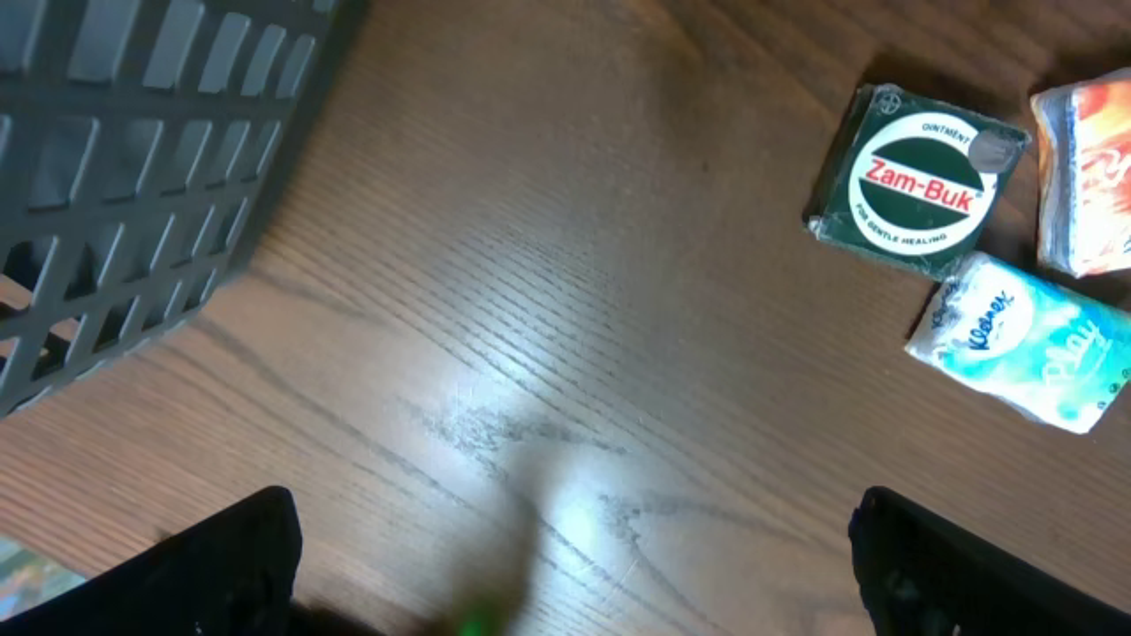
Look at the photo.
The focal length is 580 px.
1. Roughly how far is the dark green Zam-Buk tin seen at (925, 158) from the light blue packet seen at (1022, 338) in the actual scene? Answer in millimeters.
85
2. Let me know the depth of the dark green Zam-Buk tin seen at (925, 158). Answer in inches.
8.9
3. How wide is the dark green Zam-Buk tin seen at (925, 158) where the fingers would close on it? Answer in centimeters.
6.5
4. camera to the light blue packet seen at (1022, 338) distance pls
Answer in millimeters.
233
